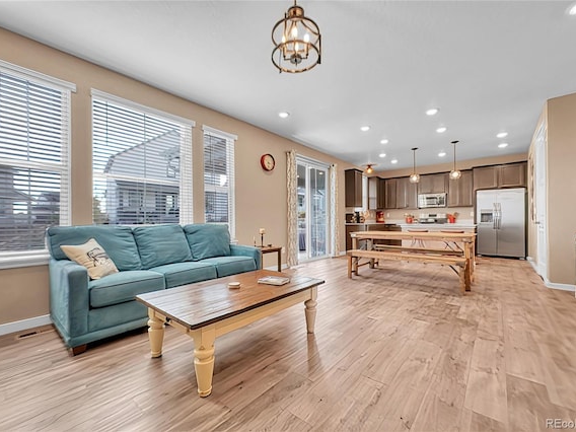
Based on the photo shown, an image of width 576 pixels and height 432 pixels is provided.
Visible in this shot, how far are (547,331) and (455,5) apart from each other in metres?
2.92

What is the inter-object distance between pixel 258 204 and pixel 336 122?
2022 millimetres

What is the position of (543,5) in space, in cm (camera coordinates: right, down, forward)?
(201, -166, 204)

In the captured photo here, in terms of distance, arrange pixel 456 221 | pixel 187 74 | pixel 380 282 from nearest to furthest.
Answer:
pixel 187 74 < pixel 380 282 < pixel 456 221

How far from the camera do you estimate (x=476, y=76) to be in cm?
307

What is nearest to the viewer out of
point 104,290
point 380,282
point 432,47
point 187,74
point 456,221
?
point 104,290

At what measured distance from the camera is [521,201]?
629cm

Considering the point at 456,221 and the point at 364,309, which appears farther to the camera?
the point at 456,221

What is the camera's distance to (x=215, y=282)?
2.36m

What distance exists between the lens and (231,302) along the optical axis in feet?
5.81

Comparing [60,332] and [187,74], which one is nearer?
[60,332]

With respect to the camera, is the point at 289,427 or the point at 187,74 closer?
the point at 289,427

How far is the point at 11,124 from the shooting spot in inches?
93.5

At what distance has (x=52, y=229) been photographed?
242 cm

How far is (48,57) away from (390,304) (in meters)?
4.54

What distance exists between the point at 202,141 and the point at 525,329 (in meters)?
4.39

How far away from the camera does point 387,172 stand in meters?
8.82

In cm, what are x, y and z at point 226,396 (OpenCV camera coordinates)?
(-36, 106, 151)

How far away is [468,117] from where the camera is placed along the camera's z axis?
14.0 feet

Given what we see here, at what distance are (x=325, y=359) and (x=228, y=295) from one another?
86cm

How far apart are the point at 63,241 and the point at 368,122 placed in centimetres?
455

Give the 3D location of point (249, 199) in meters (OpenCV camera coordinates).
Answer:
(-0.69, -0.30, 4.60)

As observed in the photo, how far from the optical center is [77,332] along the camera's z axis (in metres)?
1.97
